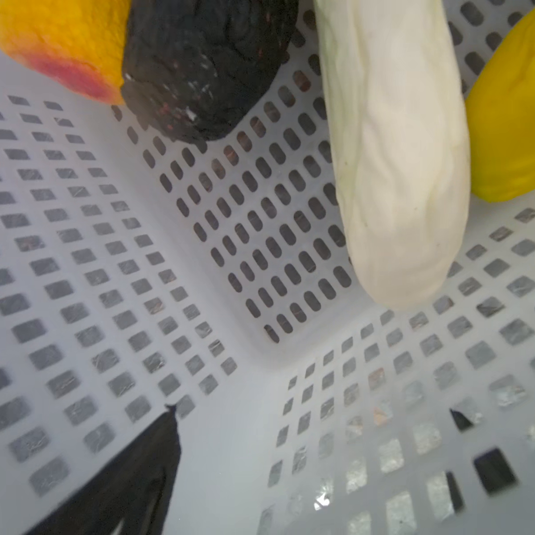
[INFO] finger alignment to the food seen at column 399, row 138: 2.9 centimeters to the right, 7.6 centimeters up.
[INFO] the white perforated basket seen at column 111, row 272 lateral displacement from the jaws: 9.6 centimeters to the left.
[INFO] required vertical fingertip shift to the white perforated basket, wrist frame: 1.5 centimeters up.
